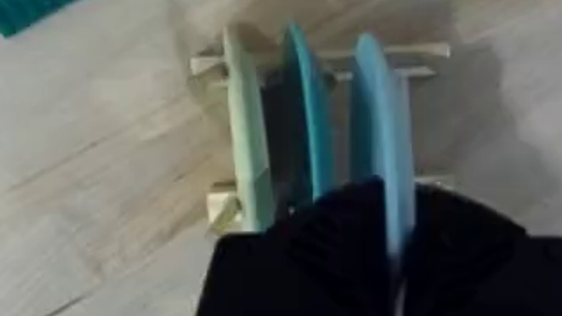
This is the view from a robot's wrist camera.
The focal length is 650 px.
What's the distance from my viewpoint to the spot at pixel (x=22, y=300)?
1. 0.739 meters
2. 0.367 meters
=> 2
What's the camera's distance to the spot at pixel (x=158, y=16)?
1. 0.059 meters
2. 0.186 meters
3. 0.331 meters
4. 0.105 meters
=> 3
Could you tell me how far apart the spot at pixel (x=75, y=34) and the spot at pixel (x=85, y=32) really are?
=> 0.005 meters
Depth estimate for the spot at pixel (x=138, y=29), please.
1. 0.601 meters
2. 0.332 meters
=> 2
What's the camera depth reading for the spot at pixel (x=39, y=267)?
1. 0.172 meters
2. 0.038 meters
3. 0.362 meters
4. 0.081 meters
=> 3
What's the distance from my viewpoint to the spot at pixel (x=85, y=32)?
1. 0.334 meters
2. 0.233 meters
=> 1
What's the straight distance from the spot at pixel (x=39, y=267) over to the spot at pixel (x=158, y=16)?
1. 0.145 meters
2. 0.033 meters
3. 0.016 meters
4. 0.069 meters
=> 1
